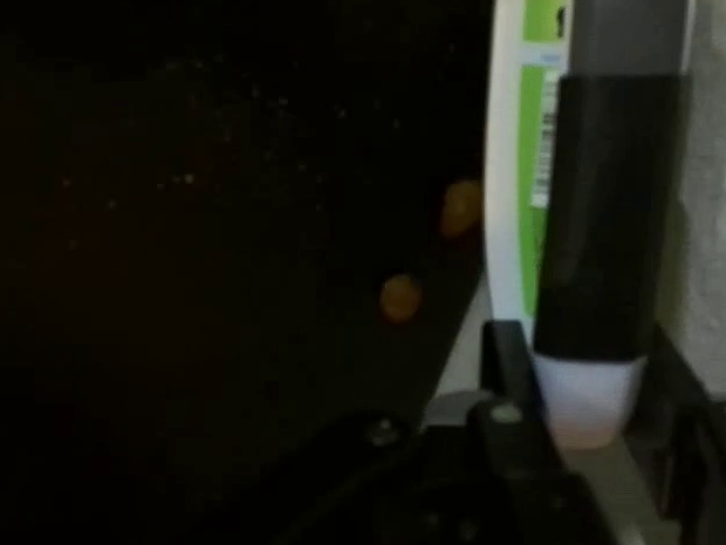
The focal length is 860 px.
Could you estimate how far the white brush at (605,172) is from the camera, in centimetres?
13.7 centimetres

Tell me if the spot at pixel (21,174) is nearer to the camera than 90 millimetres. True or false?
False

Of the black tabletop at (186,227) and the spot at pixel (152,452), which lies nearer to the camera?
The black tabletop at (186,227)

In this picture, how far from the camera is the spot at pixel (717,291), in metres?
0.180 metres

